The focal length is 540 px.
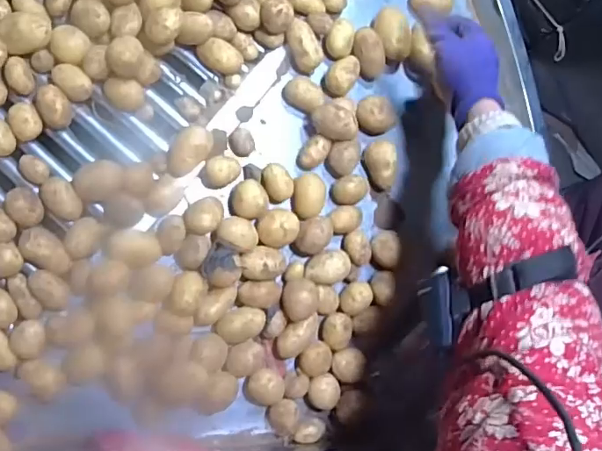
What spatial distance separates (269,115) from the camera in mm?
582

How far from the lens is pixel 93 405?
1.810 ft

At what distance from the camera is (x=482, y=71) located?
20.29 inches

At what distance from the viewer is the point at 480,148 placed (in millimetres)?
464

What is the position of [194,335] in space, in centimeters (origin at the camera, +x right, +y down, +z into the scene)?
(-10.7, 11.7, 55.5)

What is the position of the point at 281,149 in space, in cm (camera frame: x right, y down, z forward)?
(-2.1, -8.2, 58.6)

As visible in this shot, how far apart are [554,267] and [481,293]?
66 mm

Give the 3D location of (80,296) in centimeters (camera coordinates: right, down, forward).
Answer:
(-21.3, 7.4, 50.0)

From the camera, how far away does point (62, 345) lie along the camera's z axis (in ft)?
1.65

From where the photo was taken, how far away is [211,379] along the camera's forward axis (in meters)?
0.51

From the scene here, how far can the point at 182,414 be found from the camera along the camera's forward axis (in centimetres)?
54.7

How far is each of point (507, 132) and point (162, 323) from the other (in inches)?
14.82

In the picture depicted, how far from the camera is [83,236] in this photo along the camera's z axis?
0.50 metres

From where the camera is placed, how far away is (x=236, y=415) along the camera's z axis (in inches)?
22.46
